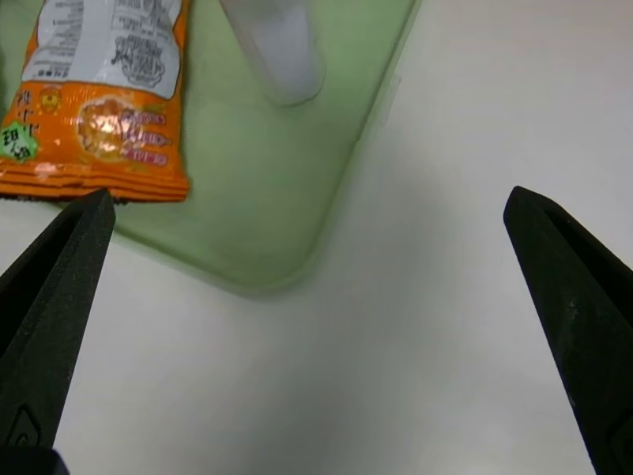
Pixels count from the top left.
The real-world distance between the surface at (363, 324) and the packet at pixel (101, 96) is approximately 17.2cm.
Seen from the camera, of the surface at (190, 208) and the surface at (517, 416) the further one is the surface at (190, 208).
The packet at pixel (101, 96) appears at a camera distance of 24.6cm.
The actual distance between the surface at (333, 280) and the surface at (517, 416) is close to 10.2cm.
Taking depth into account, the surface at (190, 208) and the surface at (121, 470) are 14.0cm apart.
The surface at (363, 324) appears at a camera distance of 25.5cm.
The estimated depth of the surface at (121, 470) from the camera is 25.3cm.
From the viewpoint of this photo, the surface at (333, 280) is 26.1cm away.
